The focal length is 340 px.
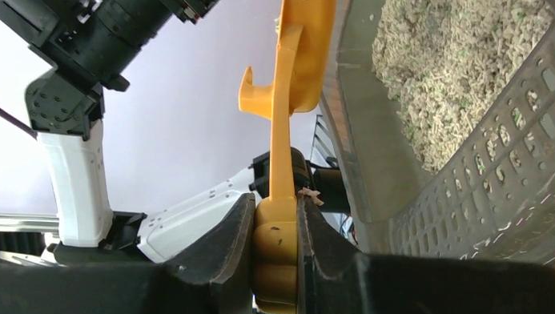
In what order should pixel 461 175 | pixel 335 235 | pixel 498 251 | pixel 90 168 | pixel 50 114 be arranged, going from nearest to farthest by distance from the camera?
pixel 335 235
pixel 498 251
pixel 461 175
pixel 50 114
pixel 90 168

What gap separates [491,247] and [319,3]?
0.509 ft

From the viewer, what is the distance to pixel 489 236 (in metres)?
0.16

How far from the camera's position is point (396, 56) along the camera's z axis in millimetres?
387

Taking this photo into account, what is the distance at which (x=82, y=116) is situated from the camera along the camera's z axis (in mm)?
375

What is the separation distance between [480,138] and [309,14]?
114 mm

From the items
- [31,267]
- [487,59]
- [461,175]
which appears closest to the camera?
[31,267]

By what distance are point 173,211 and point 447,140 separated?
0.37 m

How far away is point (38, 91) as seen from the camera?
356 mm

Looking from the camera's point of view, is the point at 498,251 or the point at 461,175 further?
the point at 461,175

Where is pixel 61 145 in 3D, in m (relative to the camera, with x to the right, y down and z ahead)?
(-0.250, -0.013, 0.394)

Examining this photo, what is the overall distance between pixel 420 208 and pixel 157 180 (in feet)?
2.21

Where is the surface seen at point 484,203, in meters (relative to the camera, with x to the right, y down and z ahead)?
(0.101, 0.022, 0.167)

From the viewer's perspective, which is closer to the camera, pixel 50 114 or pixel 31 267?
pixel 31 267

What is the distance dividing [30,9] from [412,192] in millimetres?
397

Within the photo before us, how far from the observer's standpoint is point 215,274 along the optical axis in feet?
0.23

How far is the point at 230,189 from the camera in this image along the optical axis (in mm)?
479

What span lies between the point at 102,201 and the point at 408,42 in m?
0.42

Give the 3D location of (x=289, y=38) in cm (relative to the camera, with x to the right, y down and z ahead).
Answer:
(0.7, -6.6, 19.2)

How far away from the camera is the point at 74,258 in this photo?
18.28 inches

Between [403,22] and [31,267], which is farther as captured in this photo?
[403,22]

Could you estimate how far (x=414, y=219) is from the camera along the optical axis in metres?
0.24

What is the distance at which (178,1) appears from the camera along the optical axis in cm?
32.3
